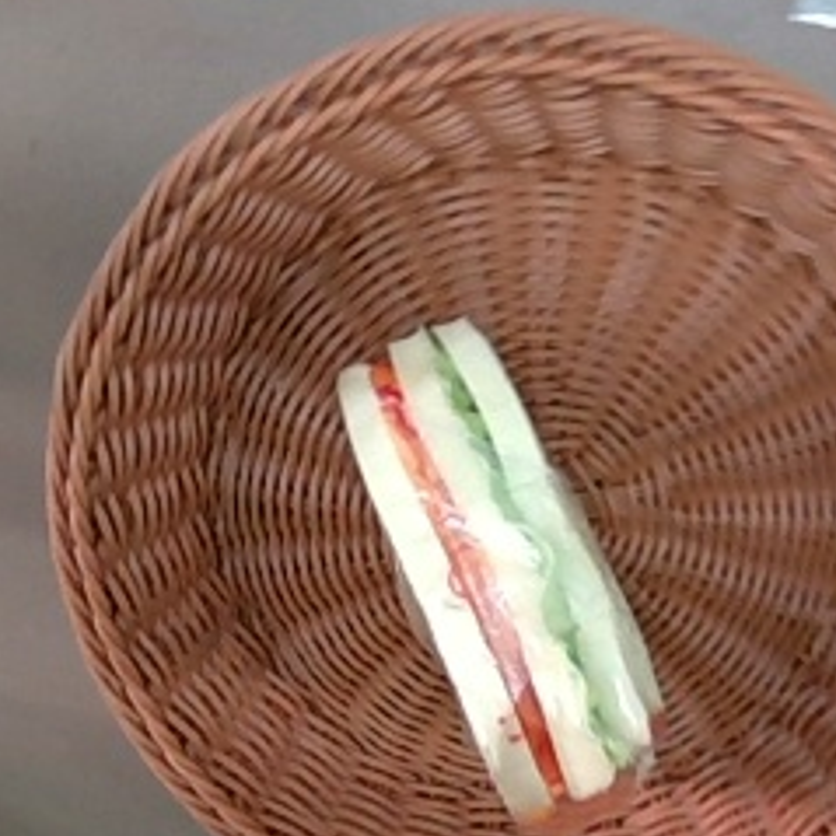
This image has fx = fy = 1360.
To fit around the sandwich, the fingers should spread 5 cm.
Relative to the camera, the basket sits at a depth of 42 cm.
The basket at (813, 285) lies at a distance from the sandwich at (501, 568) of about 14 cm.
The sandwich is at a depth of 37 cm.
